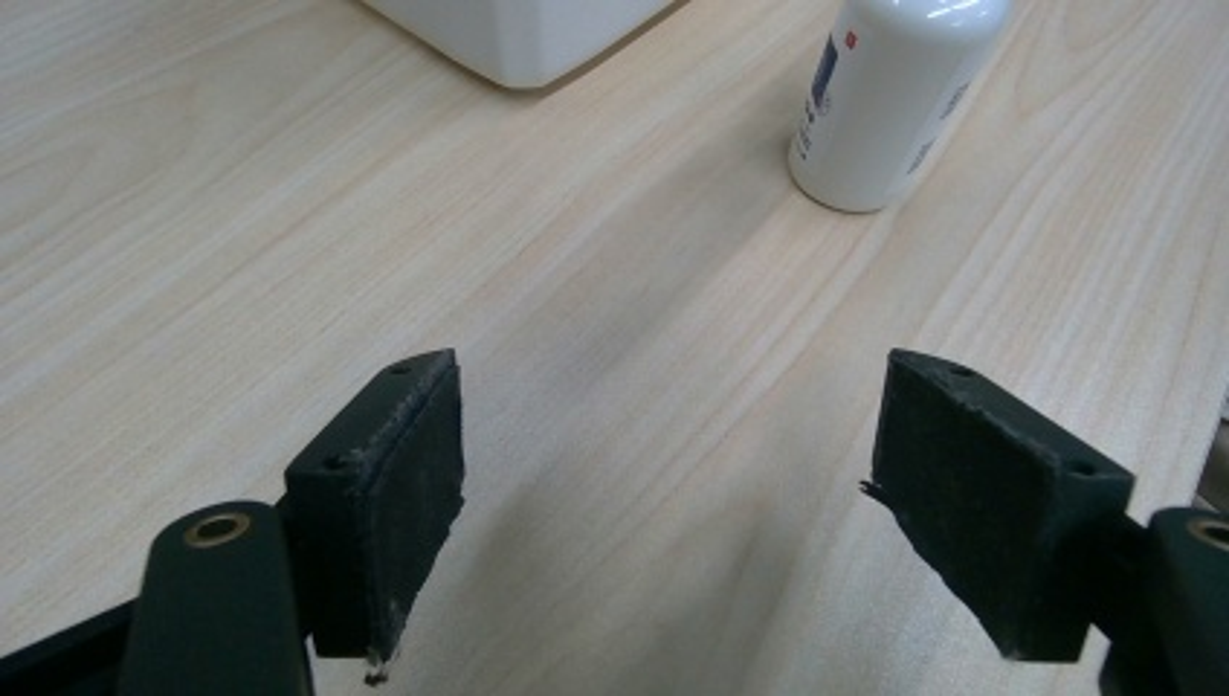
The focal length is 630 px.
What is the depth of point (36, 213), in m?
0.151
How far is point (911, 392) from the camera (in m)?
0.088
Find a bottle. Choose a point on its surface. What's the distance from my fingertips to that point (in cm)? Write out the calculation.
Where the fingertips would meet: at (668, 390), depth ≈ 11.4 cm
Bottle: at (911, 47), depth ≈ 11.9 cm
Forward = object depth − fingertip depth = 11.9 − 11.4 = 0.5 cm
Right of the fingertips ≈ 4.7 cm
Down from the fingertips ≈ -6.5 cm
Total distance = √(forward² + right² + down²) = √(0.5² + 4.7² + (-6.5)²) = 8.0 cm
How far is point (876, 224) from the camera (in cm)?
15.8
